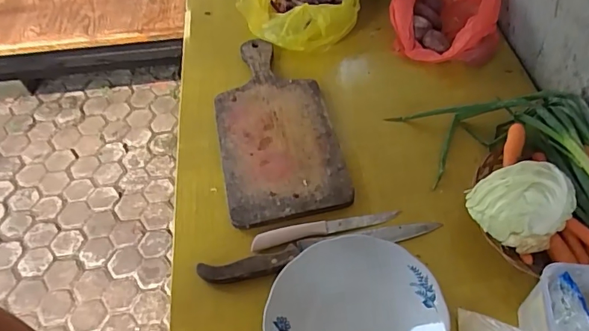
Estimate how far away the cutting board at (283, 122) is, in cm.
71.6
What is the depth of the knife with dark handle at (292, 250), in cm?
58.1
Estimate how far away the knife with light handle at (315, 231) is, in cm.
60.7
